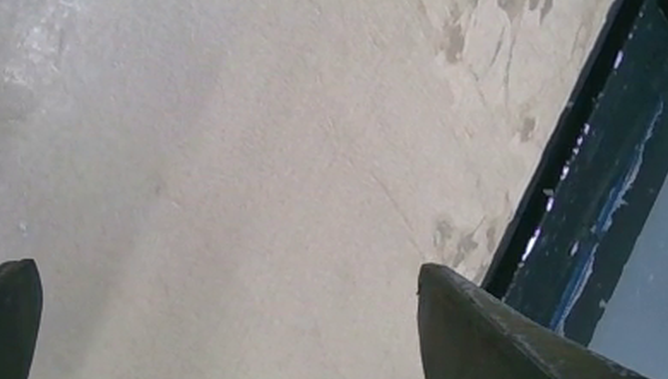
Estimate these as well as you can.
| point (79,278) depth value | 8.6 in. |
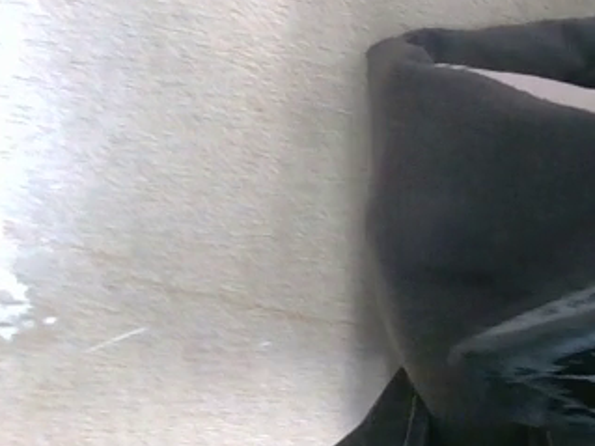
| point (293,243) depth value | 6.0 in. |
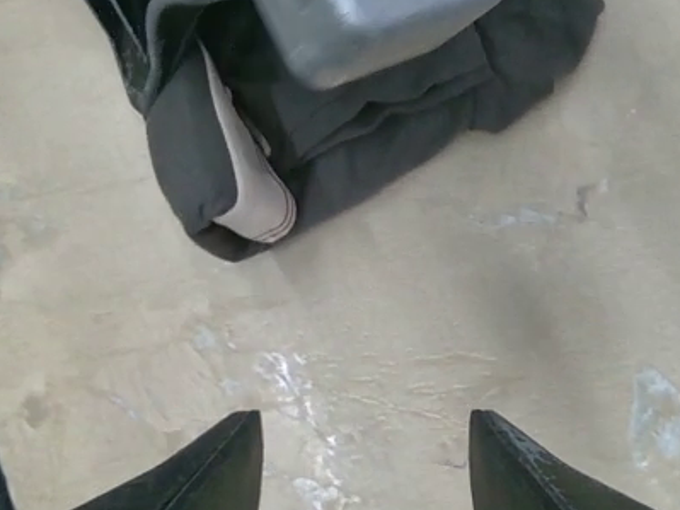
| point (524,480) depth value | 3.8 in. |
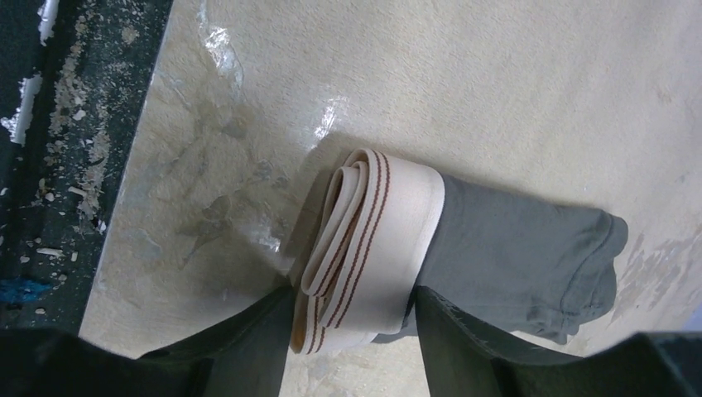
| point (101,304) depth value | 4.7 in. |
